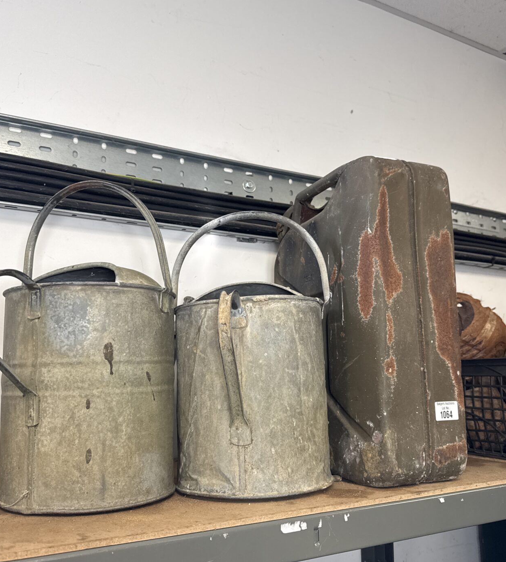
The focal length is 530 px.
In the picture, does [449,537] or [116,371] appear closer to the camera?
[116,371]

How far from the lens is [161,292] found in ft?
3.06

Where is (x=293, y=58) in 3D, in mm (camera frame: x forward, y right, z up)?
(1604, 121, 663)

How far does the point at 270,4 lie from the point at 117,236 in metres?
0.87

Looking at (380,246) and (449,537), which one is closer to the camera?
(380,246)

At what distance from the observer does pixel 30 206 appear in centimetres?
115

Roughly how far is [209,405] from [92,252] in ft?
1.71

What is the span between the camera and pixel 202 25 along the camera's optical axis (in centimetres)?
146

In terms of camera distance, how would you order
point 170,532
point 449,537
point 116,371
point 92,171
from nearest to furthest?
point 170,532, point 116,371, point 92,171, point 449,537

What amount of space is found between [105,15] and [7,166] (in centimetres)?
49

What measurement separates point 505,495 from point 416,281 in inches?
16.6

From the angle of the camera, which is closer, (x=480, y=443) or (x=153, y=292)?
(x=153, y=292)

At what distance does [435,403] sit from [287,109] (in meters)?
0.97

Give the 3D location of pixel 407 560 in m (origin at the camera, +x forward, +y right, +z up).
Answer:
(1.51, 0.44, -0.80)

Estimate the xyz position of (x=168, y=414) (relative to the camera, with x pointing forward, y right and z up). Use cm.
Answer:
(92, -15, -23)

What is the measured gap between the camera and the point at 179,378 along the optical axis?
38.0 inches

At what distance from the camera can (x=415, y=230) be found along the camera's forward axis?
1.01 metres

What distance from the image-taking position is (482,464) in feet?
3.85

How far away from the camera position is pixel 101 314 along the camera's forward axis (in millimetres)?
841

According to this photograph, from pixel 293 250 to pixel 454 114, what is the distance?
1062 mm

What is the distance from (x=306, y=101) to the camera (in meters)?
1.60

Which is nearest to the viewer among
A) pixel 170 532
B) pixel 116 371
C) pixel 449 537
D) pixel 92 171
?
pixel 170 532

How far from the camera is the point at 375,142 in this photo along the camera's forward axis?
67.6 inches
